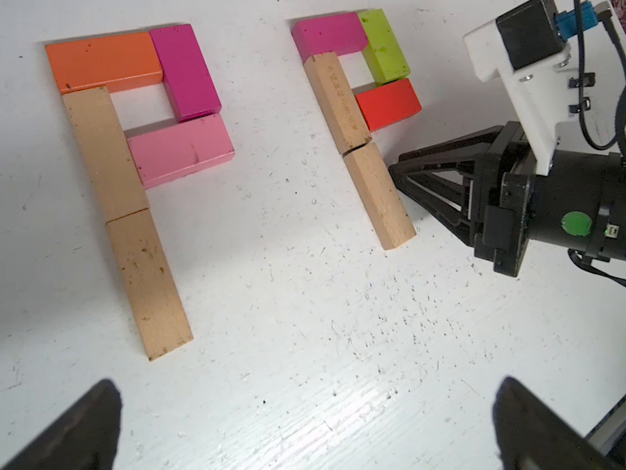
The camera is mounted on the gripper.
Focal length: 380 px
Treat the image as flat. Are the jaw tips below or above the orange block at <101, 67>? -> The jaw tips appear below the orange block at <101, 67> in the image.
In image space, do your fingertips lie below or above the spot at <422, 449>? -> In the photo, the fingertips are above the spot at <422, 449>.
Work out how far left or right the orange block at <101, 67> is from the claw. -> About 123 millimeters left.
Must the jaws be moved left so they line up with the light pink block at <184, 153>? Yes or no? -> Yes.
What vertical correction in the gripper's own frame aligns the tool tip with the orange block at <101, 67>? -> Shift 39 millimeters up.
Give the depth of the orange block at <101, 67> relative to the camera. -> Maybe 233 millimeters.
